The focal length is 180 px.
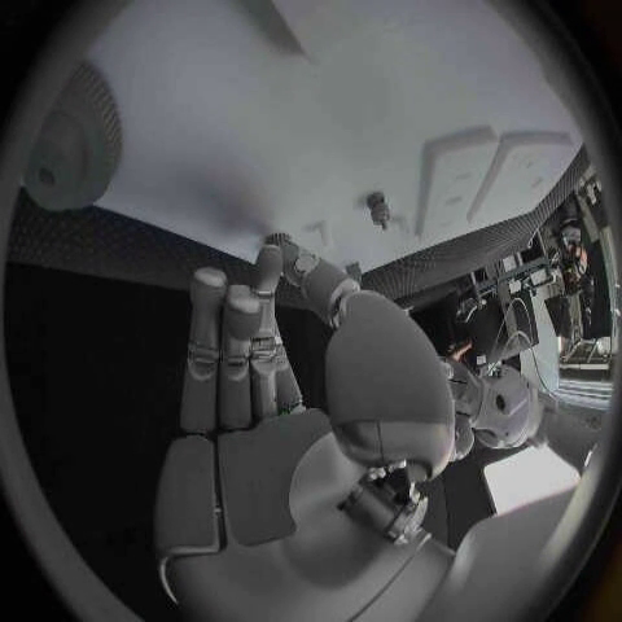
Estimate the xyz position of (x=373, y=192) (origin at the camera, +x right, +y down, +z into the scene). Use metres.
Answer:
(0.047, -0.065, 0.106)

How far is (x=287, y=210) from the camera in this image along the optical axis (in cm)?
11.1

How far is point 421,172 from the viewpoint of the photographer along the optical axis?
8.9cm

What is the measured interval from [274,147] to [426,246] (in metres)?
0.227

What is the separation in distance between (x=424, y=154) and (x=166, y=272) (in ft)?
0.735

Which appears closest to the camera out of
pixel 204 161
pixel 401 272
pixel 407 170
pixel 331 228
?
pixel 204 161

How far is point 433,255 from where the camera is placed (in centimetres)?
24.8

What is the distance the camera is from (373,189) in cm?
10.3

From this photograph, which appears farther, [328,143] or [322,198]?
[322,198]

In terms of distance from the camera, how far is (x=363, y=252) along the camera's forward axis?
19.3 cm

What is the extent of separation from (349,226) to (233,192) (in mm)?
95

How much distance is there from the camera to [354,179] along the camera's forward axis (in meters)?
0.095

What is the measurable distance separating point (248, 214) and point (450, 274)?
1.755ft

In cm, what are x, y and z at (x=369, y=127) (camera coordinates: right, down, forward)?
(3.1, -7.0, 6.3)

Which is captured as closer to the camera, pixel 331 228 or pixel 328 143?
pixel 328 143

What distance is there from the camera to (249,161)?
0.072 m

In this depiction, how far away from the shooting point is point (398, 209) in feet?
0.411

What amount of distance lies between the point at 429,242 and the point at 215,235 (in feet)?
0.798

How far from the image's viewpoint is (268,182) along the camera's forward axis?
8.7 centimetres

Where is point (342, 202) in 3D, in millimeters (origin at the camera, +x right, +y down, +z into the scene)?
(26, -61, 113)

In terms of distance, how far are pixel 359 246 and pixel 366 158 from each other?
0.336 ft

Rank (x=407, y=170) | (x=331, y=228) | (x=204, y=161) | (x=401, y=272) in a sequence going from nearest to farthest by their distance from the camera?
1. (x=204, y=161)
2. (x=407, y=170)
3. (x=331, y=228)
4. (x=401, y=272)

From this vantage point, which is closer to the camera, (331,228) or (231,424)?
(231,424)
